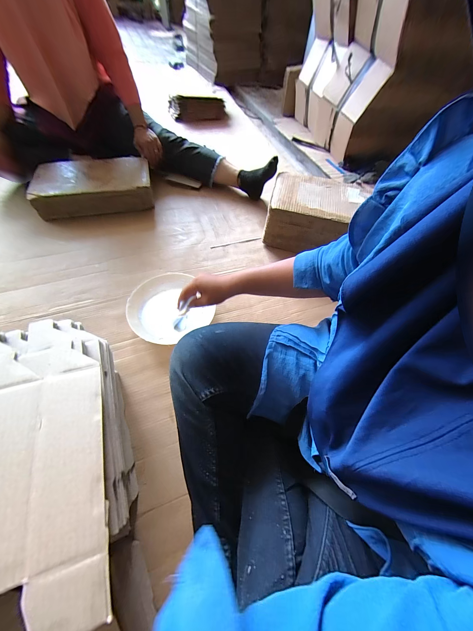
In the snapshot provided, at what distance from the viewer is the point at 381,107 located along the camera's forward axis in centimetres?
101.4

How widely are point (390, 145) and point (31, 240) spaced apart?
1625 millimetres

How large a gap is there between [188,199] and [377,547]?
3.443ft

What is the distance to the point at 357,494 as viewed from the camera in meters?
0.22

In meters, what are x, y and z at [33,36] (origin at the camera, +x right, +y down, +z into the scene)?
(-0.616, -0.844, 0.680)

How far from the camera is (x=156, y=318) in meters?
0.58

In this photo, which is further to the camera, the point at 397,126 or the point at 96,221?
the point at 397,126

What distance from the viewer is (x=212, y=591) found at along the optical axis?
5.73 inches

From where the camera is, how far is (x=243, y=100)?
1.74 m

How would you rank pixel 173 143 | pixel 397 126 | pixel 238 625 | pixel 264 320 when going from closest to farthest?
1. pixel 238 625
2. pixel 264 320
3. pixel 173 143
4. pixel 397 126

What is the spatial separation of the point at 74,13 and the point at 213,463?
1259 mm

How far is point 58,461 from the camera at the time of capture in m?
0.24

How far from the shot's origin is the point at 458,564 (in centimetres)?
13.6

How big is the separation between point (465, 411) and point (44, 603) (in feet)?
1.22

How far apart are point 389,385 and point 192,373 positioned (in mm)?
248

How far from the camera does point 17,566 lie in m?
0.20

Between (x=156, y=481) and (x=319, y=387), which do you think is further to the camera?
(x=156, y=481)

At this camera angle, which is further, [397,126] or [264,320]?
[397,126]

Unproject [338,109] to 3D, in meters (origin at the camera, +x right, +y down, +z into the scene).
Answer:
(0.514, -1.032, 1.126)

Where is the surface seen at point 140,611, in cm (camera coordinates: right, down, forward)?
(-13.8, 42.5, 32.2)

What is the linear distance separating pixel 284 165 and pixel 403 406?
1.31 meters

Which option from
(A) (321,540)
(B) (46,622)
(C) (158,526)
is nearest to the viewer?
(B) (46,622)

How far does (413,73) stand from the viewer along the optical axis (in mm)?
925
